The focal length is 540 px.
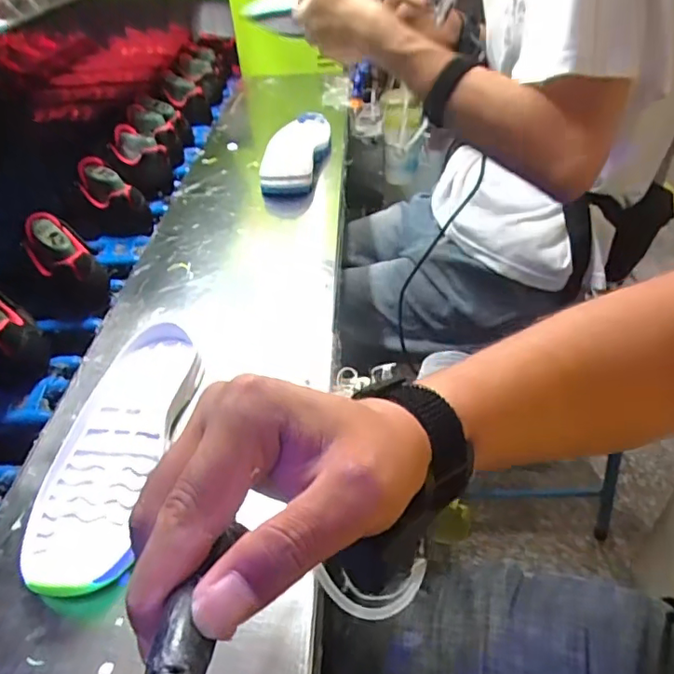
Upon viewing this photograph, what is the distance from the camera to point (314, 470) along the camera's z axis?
7.60 inches

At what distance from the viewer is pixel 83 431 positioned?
43.6cm

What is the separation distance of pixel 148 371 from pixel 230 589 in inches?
13.90

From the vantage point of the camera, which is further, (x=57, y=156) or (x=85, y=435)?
(x=57, y=156)

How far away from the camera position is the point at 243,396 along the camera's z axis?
7.65 inches

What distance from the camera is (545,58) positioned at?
79.1 centimetres

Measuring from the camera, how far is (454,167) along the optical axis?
811 millimetres

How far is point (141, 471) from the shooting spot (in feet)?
1.34

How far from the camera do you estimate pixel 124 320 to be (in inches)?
21.92

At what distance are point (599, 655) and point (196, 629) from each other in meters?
0.35

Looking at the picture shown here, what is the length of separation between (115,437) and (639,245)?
27.90 inches

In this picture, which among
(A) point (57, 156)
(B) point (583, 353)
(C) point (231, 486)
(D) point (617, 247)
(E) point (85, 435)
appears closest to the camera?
(C) point (231, 486)

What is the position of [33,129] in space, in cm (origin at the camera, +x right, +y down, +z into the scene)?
(-66.6, -45.4, 119.3)

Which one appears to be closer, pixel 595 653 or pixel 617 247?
pixel 595 653

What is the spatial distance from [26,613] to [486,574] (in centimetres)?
34.1

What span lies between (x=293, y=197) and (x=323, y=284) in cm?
12.7

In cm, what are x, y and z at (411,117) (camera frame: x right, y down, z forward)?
(13.6, -39.9, 99.0)

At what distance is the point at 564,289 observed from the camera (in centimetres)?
73.0

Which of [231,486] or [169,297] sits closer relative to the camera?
[231,486]

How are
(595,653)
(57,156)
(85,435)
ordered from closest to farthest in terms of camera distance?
(595,653) → (85,435) → (57,156)

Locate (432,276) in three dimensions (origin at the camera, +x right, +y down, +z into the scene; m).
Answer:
(0.139, -0.087, 0.791)

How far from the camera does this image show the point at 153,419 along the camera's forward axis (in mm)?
441

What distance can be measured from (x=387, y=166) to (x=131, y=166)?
0.49m
